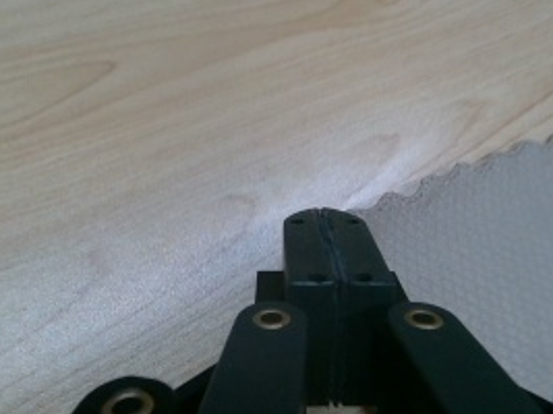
### Is point <100, 375> in front of point <284, 162>, as seen from the camera?
yep

### How far is point <531, 94> from where the picture was taken, in centimeters? Number only.
16

### Report the depth value at point <272, 34>. Measure in centimeters. Number only.
16

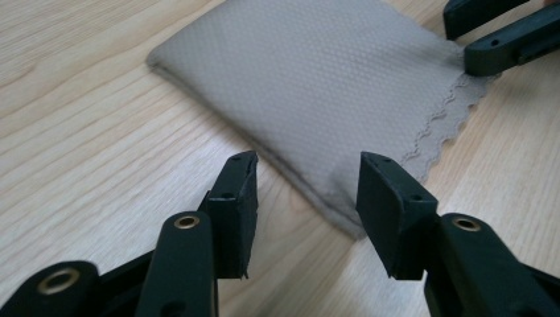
### Is point <93, 180> in front of point <149, 65>, as seen from the camera?
yep

### How far is point <57, 156> from where the picture was taken, in centimeters? Number only.
11

### Report the depth value at point <521, 198>. Measure in centimeters. Number only.
12

